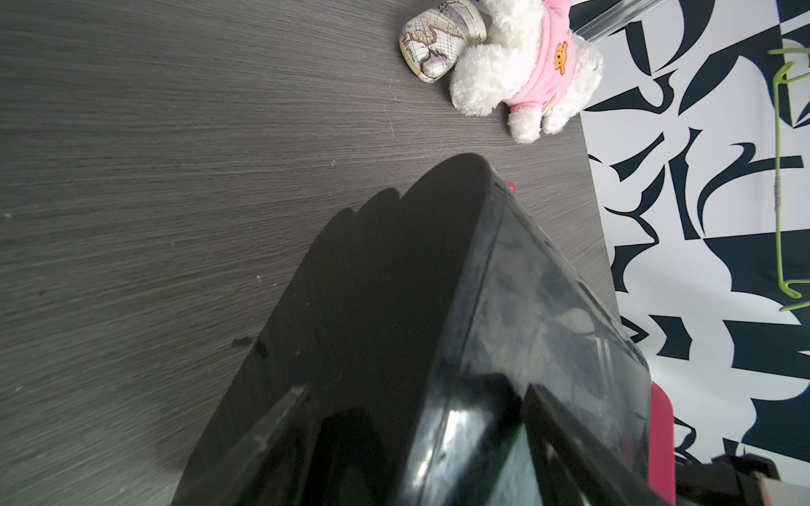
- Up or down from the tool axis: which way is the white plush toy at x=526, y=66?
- up
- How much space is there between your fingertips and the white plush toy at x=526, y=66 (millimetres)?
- 413 mm
